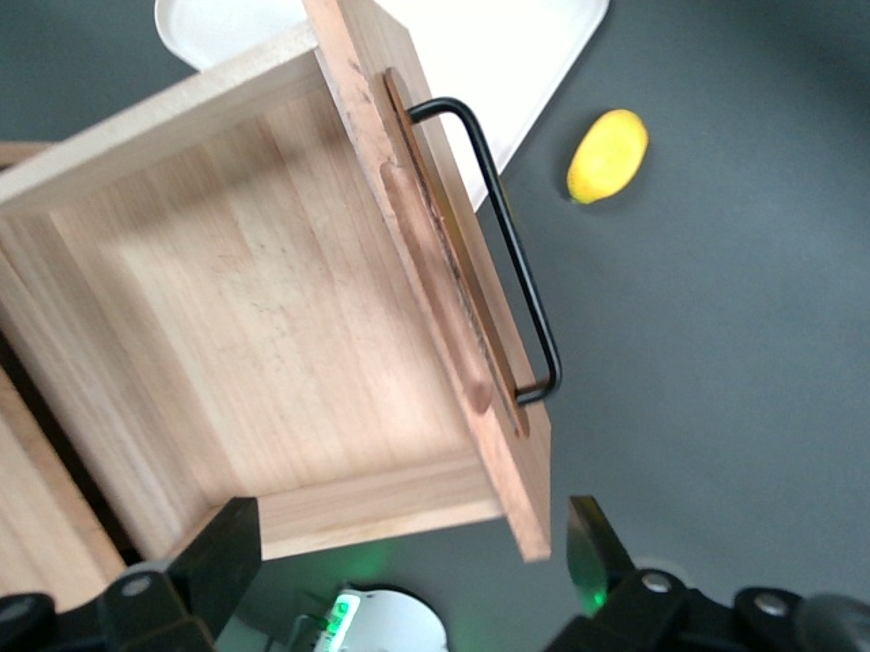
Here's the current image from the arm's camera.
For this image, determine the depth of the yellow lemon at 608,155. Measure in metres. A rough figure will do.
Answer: about 0.44 metres
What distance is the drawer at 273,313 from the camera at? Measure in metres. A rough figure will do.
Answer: about 0.35 metres
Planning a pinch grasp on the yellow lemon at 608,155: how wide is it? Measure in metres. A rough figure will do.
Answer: about 0.06 metres
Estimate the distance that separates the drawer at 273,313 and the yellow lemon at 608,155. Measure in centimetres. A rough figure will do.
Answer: about 30 centimetres
